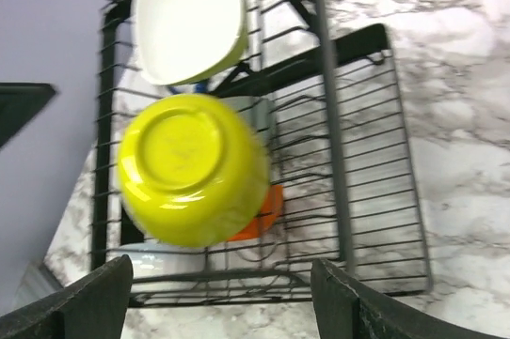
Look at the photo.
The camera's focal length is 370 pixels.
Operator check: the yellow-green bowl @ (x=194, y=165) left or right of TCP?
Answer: Left.
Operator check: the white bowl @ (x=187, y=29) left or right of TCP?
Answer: Left.
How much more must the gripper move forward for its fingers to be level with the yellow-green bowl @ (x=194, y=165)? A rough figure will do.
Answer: 0.09 m.
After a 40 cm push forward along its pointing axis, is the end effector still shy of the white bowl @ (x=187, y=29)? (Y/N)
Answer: N.
